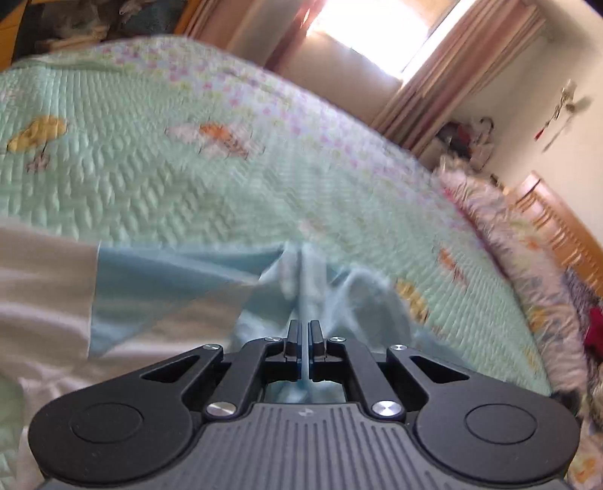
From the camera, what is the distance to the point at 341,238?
1.436 ft

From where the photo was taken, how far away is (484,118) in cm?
188.4

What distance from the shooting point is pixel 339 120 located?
3.430ft

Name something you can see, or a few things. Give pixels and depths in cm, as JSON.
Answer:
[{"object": "bed", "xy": [188, 169], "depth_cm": 34.1}, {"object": "shirt", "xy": [181, 274], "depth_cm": 21.3}]

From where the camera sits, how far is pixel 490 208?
3.720 ft

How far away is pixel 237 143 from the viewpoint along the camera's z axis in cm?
46.0

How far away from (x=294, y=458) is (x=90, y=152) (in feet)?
1.25

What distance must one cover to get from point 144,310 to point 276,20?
6.781 feet

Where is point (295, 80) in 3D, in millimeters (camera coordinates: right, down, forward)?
(-75, -1339, 1779)

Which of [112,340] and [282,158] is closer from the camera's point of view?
[112,340]

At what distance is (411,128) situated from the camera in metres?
2.02

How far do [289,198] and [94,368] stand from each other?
13.97 inches

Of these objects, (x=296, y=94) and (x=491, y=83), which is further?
(x=491, y=83)

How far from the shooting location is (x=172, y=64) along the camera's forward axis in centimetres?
58.7

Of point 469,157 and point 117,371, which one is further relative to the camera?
point 469,157

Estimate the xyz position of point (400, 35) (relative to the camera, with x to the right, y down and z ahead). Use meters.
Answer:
(0.741, -1.765, 1.592)

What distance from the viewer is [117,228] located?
0.746 ft

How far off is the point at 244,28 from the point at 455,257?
186.2 cm
